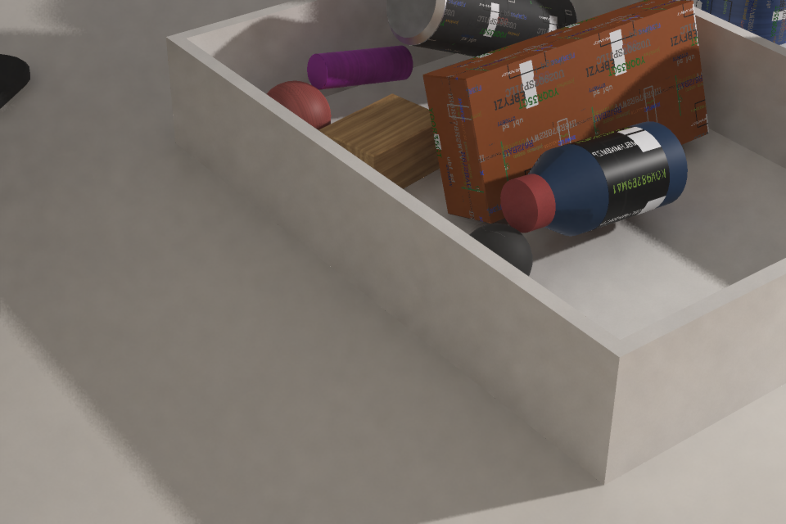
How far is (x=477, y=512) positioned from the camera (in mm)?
649

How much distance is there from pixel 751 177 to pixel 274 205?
298mm

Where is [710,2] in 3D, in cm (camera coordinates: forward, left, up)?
(95.4, -21.2, 17.3)

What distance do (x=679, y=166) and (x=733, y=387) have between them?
0.163 meters

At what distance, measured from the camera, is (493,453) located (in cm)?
68.2

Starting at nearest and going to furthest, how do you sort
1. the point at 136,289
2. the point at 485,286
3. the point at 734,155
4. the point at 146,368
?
the point at 485,286, the point at 146,368, the point at 136,289, the point at 734,155

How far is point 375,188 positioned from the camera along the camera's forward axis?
0.743 m

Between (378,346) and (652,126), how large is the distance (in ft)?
0.688

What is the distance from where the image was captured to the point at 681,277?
31.49 inches

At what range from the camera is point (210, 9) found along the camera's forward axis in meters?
1.102

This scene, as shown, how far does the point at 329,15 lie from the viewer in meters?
0.947

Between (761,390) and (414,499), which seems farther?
(761,390)

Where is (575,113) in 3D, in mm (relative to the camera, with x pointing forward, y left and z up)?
(844, -108, 88)

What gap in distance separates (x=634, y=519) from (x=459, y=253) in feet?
0.499

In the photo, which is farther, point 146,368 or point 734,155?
point 734,155

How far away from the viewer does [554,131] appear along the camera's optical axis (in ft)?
2.746

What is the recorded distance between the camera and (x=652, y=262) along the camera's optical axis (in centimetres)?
81.3

